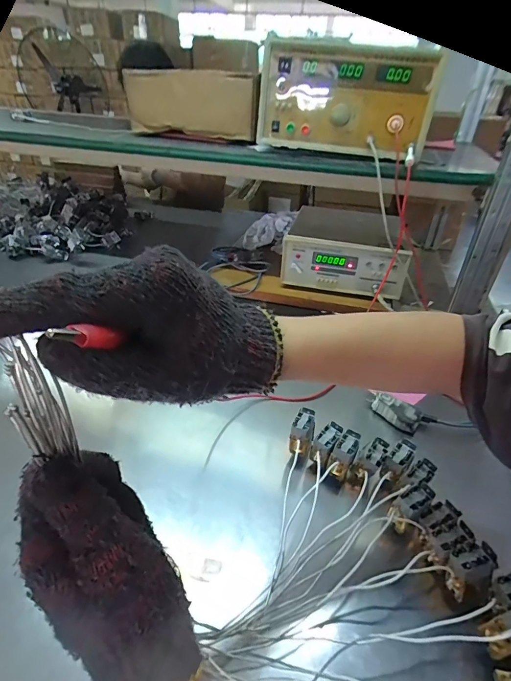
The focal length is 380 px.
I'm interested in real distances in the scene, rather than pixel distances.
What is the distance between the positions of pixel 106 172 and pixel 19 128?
0.431 m

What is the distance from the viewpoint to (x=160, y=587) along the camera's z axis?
19.1cm

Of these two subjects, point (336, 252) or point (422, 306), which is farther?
point (422, 306)

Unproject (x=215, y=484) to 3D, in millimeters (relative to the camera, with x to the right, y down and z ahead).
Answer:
(-109, 389, 1032)

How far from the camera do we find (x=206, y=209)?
60.09 inches

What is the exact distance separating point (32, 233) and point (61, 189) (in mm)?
161

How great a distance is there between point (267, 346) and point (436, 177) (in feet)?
2.117

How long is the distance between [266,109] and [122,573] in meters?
0.780

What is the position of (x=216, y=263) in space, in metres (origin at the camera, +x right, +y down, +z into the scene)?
(-0.101, -0.198, 0.988)

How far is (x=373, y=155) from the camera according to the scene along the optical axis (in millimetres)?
731

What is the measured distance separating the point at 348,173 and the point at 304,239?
154 millimetres

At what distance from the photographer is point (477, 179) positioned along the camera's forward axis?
723 mm

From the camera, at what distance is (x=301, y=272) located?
2.848 ft

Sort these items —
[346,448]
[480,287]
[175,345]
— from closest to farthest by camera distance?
[175,345]
[346,448]
[480,287]

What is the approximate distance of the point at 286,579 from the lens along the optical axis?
14.88 inches

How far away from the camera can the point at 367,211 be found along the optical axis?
3.293 ft

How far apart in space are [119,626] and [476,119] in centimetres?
131.6

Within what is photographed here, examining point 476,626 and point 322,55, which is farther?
point 322,55

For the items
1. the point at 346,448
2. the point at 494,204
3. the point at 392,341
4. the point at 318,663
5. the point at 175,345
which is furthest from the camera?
the point at 494,204

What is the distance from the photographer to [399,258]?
2.593 ft

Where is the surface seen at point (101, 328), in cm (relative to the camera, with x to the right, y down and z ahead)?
(-6.8, -0.5, 16.9)

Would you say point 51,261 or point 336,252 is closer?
point 336,252

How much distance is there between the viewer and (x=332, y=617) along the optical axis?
363 millimetres
